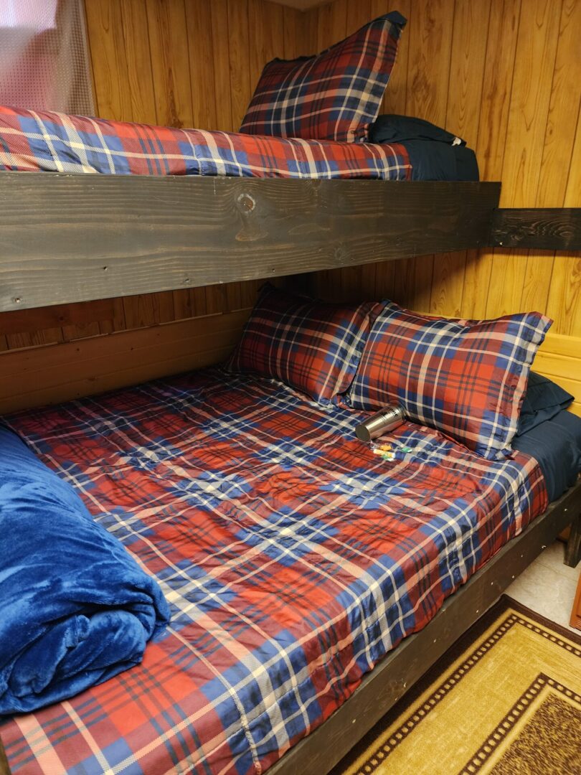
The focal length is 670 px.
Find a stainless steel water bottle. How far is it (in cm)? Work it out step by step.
Pixel: (380, 423)
Edges: (356, 435), (403, 410)
Apparent size = sqrt((403 - 356)^2 + (435 - 410)^2) = 53 px
True size: about 18.5 cm
Distance = focal length * true size / apparent size = 670 * 18.5 / 53 = 233.9 cm
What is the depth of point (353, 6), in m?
2.965
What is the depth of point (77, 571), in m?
1.481
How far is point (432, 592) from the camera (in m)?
1.860
